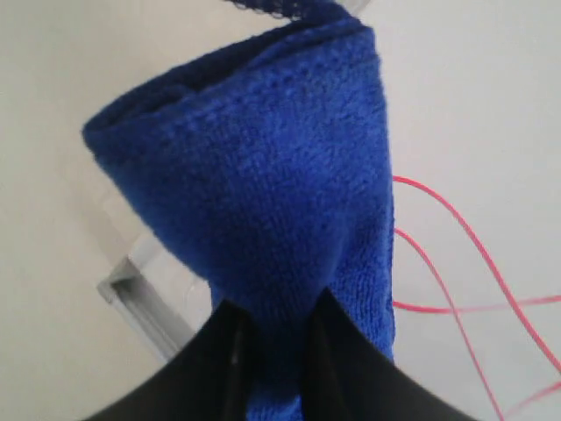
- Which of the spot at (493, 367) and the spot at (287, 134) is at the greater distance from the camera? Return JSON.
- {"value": "spot at (493, 367)"}
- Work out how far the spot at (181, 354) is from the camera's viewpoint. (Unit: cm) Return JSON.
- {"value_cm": 8}
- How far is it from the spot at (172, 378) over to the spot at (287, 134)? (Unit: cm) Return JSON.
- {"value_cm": 5}
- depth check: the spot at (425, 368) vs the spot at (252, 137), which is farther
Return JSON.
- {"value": "spot at (425, 368)"}
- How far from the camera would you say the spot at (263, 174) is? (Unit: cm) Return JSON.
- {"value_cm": 9}
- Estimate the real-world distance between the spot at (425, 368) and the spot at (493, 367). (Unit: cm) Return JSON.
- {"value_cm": 3}
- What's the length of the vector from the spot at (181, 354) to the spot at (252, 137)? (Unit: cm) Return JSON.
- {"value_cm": 4}
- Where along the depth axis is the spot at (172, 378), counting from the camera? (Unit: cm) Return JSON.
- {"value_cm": 7}
